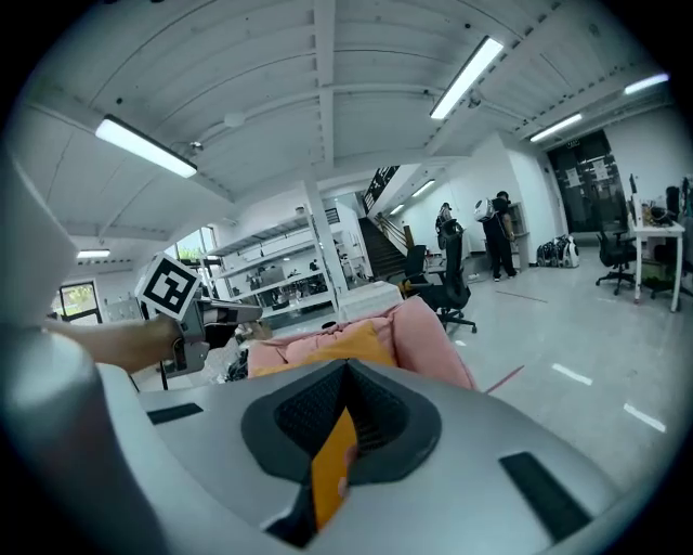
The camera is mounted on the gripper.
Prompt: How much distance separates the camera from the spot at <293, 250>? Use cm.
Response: Close to 232.4 centimeters.

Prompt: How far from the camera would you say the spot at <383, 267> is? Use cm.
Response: The depth is 491.1 centimeters.

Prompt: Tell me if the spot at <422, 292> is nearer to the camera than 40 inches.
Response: No.

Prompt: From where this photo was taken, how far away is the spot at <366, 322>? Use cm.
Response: 50.8 centimeters, roughly.

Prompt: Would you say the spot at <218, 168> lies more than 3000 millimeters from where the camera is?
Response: No.

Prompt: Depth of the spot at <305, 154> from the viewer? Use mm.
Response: Roughly 2202 millimeters from the viewpoint.

